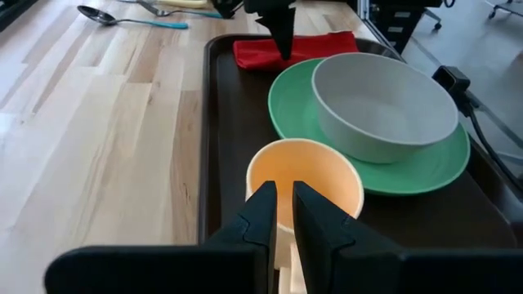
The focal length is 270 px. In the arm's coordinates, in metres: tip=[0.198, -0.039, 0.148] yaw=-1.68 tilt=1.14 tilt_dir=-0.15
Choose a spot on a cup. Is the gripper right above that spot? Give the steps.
Cup: pixel (292, 159)
Going straight down, the gripper lands: below the image
Gap right in the image ≈ 0.022 m
Gap up in the image ≈ 0.096 m
Image right, in the arm's axes = (cos(yaw), sin(yaw)) = (cos(-1.68), sin(-1.68)) = (-0.109, -0.994)
Image up, in the arm's axes = (-sin(yaw), cos(yaw)) = (0.994, -0.109)
Move = gap right * image right + gap up * image up = 0.022 * (-0.109, -0.994) + 0.096 * (0.994, -0.109) = (0.093, -0.032) m
Target = tip + move = (0.198, -0.039) + (0.093, -0.032) = (0.291, -0.071) m
Length of the move = sqrt(0.093^2 + (-0.032)^2) = 0.098 m
Lined up (within 0.02 m)? 0.098 >= 0.02, so no
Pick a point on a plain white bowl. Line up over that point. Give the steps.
Plain white bowl: pixel (387, 110)
Going straight down, the gripper lands: below the image
Gap right in the image ≈ 0.179 m
Gap up in the image ≈ 0.247 m
Image right, in the arm's axes = (cos(yaw), sin(yaw)) = (cos(-1.68), sin(-1.68)) = (-0.109, -0.994)
Image up, in the arm's axes = (-sin(yaw), cos(yaw)) = (0.994, -0.109)
Move = gap right * image right + gap up * image up = 0.179 * (-0.109, -0.994) + 0.247 * (0.994, -0.109) = (0.226, -0.205) m
Target = tip + move = (0.198, -0.039) + (0.226, -0.205) = (0.424, -0.244) m
Length of the move = sqrt(0.226^2 + (-0.205)^2) = 0.305 m
Already lined up (within 0.02 m)? 0.305 >= 0.02, so no
